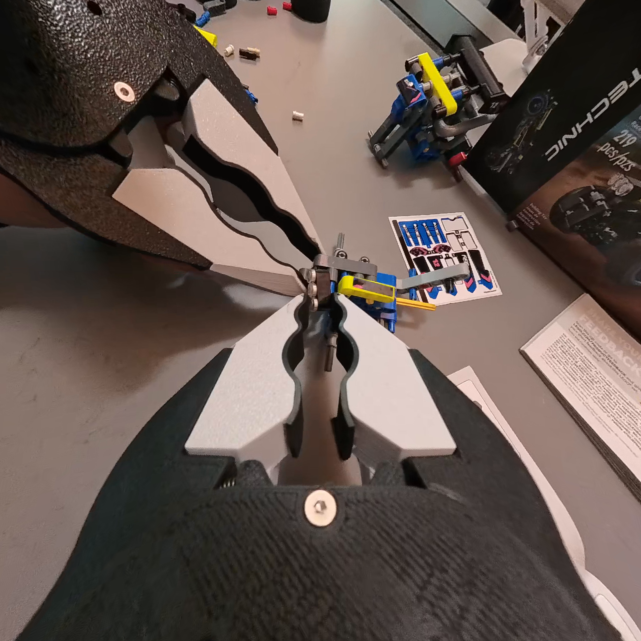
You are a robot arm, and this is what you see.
Prompt: I'd like the distance from the camera to point (622, 289). [millimeters]
Response: Depth: 222 mm.

Prompt: What depth would a depth sensor at the camera report for point (488, 71), in millimeters?
Response: Maybe 203 mm.

Prompt: Estimate, in the real 3D scene, the distance from point (451, 305) to point (77, 376). [millimeters]
Response: Roughly 249 mm.

Prompt: At what distance from the camera does point (269, 202) appear, in millimeters?
Response: That's 135 mm.

Prompt: Depth to point (451, 305), please. [millimeters]
Response: About 212 mm from the camera.

